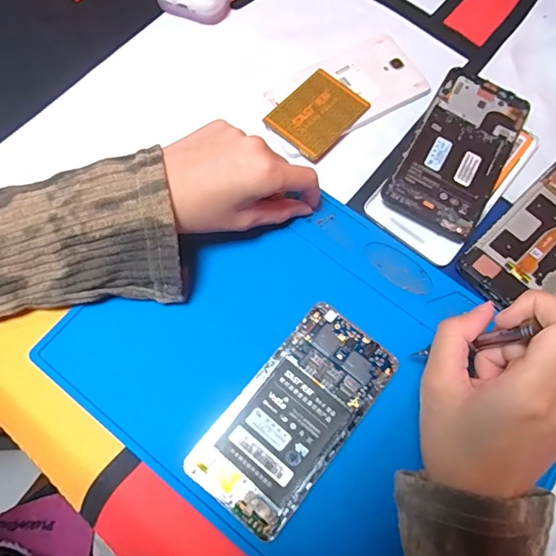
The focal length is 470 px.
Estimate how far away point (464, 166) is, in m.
0.372
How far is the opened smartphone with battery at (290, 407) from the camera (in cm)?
30.8
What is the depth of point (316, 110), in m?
0.384
